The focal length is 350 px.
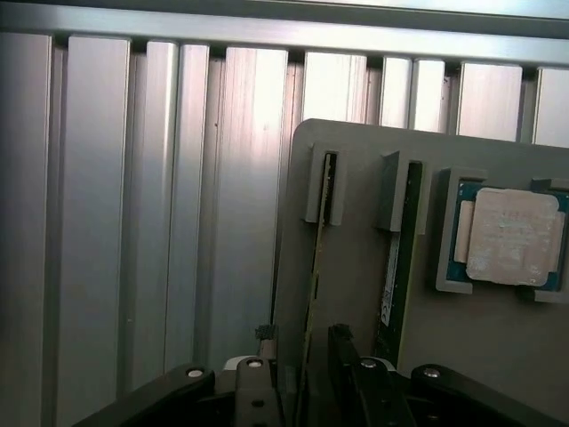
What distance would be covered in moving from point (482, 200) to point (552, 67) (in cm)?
8.6

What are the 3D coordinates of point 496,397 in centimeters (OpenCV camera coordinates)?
(5.2, 4.4, 8.5)

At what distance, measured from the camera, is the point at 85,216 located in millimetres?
178

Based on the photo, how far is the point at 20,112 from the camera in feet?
0.58

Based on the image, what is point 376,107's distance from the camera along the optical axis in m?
0.18

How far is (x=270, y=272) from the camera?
17.8cm

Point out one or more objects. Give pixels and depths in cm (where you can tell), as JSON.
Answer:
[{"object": "square silver processor chip", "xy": [515, 235], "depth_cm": 15.9}, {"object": "expansion card", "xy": [400, 258], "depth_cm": 15.5}, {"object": "ram", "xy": [317, 258]}, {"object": "grey holder", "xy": [356, 241], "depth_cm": 17.2}]

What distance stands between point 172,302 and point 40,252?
73 mm

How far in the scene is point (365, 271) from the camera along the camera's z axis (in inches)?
6.78

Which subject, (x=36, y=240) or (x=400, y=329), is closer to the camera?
(x=400, y=329)

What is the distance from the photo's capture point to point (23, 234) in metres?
0.18

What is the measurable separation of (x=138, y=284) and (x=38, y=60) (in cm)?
12.4

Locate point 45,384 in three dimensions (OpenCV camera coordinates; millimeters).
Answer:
(-125, 88, 182)

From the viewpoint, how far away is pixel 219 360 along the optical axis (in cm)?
18.0

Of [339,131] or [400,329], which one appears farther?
[339,131]

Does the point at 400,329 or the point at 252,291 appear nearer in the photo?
the point at 400,329

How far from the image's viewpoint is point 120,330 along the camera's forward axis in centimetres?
18.1

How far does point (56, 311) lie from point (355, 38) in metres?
0.21
